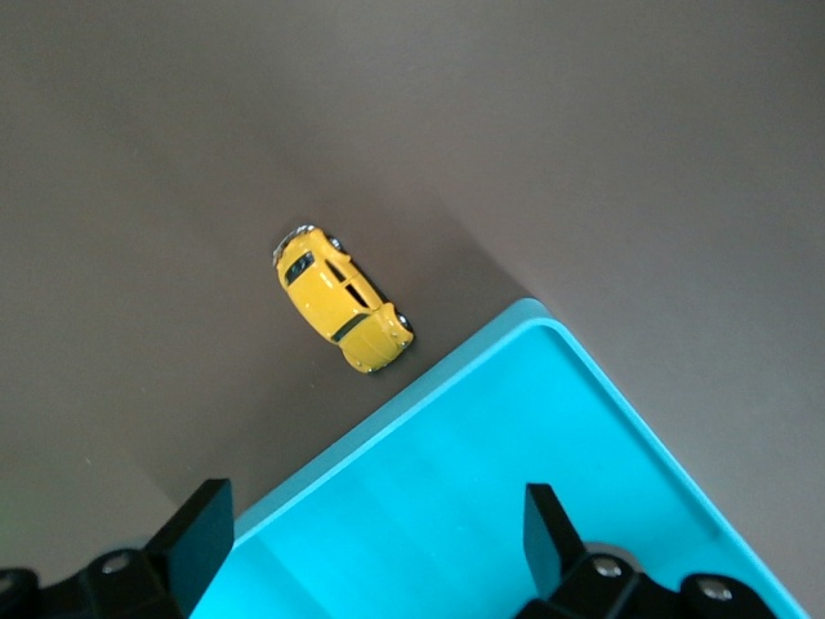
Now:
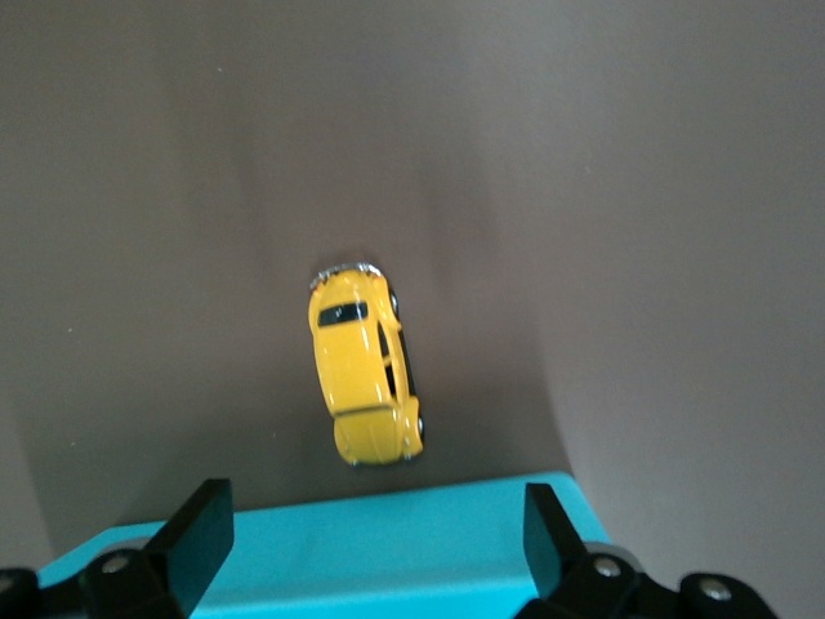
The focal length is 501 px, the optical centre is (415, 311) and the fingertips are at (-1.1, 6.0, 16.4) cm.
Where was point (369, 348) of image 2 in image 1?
[331, 283]
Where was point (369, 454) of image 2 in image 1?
[375, 358]
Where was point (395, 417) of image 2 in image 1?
[375, 320]
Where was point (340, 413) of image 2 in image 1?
[337, 338]
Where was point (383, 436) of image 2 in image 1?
[375, 339]
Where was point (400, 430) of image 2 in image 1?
[385, 328]
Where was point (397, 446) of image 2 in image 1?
[390, 341]
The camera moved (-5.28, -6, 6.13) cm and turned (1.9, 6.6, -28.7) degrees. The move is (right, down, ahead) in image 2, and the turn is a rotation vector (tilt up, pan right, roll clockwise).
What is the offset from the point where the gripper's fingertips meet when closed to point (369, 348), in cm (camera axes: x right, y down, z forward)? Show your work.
Same point in image 1: (331, 283)
Lens distortion: small
With the camera's turn undone = (331, 283) rotated by (-1.9, -6.6, 28.7) degrees = (293, 246)
Disparity in y = 246 - 348 = -102 px
Pixels from centre = 246 - 311 = -65 px
Depth = (focal length * move down - pixels from centre * move ahead) / disparity = (501 * (-6) - (-65) * 6.13) / (-102) = (-3006 - (-398.45)) / (-102) = -2607.55 / (-102) = 25.6 cm
Right of the camera = (x - centre x) * depth / focal length = (369 - 415) * 25.6 / 501 = -2.4 cm
Down from the camera = (y - centre y) * depth / focal length = (348 - 311) * 25.6 / 501 = 1.9 cm
From the fingertips = (right, down, depth) - fingertips = (-2.4, 1.9, 25.6) - (-1.1, 6.0, 16.4) = (-1.3, -4.1, 9.2) cm
Is that point where the fingertips would close? no
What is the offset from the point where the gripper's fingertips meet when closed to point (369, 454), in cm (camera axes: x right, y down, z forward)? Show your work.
Same point in image 1: (375, 358)
Lens distortion: small
With the camera's turn undone = (375, 358) rotated by (-1.9, -6.6, 28.7) degrees = (296, 335)
Disparity in y = 335 - 454 = -119 px
Pixels from centre = 335 - 311 = 24 px
Depth = (focal length * move down - pixels from centre * move ahead) / disparity = (501 * (-6) - 24 * 6.13) / (-119) = (-3006 - 147.12) / (-119) = -3153.12 / (-119) = 26.5 cm
Right of the camera = (x - centre x) * depth / focal length = (369 - 415) * 26.5 / 501 = -2.4 cm
Down from the camera = (y - centre y) * depth / focal length = (454 - 311) * 26.5 / 501 = 7.6 cm
From the fingertips = (right, down, depth) - fingertips = (-2.4, 7.6, 26.5) - (-1.1, 6.0, 16.4) = (-1.3, 1.6, 10.1) cm
Is that point where the fingertips would close? no
